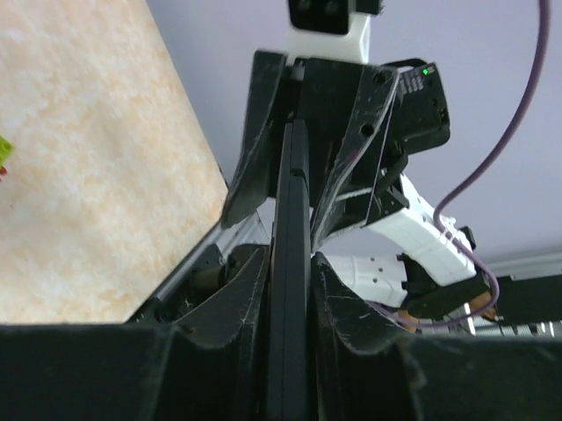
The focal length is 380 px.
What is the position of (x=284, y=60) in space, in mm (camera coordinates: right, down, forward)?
(2, -96, 243)

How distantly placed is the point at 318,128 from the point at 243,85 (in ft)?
1.854

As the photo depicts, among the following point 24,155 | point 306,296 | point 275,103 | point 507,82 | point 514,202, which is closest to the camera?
point 306,296

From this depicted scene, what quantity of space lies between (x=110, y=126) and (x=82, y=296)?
240 millimetres

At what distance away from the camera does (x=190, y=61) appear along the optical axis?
2.541ft

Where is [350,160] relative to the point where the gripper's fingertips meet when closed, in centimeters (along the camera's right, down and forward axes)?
(3.7, -4.8, 6.6)

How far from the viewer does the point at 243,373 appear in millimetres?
76

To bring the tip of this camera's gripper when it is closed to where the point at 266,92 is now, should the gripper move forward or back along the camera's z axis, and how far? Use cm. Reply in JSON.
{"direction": "forward", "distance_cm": 9.0}

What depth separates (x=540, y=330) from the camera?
0.870 metres

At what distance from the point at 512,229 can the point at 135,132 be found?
2.411 ft

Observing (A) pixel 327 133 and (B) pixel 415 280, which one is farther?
(B) pixel 415 280

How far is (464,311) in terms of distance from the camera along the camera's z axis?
55.4 centimetres

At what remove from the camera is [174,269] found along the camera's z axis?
0.596m

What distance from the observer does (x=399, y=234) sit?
0.427 meters

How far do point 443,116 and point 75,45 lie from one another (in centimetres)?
48.4

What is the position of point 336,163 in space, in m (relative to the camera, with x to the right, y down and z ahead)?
(0.032, -0.026, 0.214)

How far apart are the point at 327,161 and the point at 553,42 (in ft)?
1.954

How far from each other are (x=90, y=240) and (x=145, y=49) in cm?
36.4

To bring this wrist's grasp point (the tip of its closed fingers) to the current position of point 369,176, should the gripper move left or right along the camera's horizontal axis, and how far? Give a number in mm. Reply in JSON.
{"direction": "right", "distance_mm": 55}

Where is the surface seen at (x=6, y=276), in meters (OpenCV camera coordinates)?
(-0.266, 0.064, 0.369)

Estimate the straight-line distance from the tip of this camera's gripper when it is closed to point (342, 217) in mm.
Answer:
109

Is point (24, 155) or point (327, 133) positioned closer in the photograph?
point (327, 133)

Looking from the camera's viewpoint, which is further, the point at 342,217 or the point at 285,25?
the point at 285,25

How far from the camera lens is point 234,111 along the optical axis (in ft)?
2.628

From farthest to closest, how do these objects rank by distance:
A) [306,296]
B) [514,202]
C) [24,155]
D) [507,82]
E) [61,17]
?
1. [514,202]
2. [507,82]
3. [61,17]
4. [24,155]
5. [306,296]

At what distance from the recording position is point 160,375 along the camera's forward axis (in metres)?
0.039

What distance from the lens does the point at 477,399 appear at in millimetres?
31
